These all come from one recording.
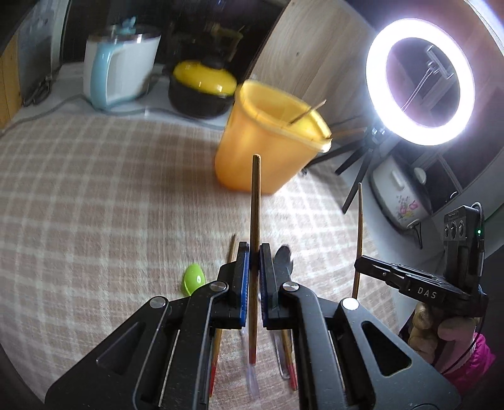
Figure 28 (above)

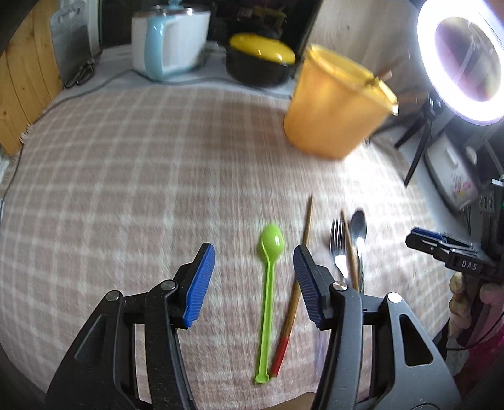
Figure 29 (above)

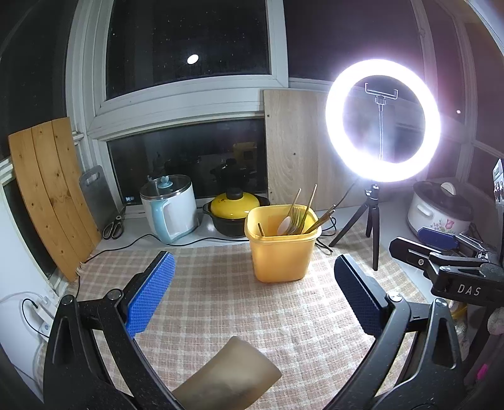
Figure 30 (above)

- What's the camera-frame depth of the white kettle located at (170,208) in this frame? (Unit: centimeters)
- 50.2 cm
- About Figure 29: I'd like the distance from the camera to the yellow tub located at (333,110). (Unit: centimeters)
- 20.9 cm
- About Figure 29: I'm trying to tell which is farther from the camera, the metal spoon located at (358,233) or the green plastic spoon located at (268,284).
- The metal spoon
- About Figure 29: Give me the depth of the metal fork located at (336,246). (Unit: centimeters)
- 22.0 cm
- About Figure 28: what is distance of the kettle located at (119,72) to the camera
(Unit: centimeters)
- 23.7 cm
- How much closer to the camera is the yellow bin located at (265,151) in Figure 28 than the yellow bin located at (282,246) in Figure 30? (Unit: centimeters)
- 10.1 cm
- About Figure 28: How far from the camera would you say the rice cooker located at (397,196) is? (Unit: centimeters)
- 48.8 cm
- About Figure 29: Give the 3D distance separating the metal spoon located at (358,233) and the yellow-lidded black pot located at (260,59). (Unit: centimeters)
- 33.3 cm
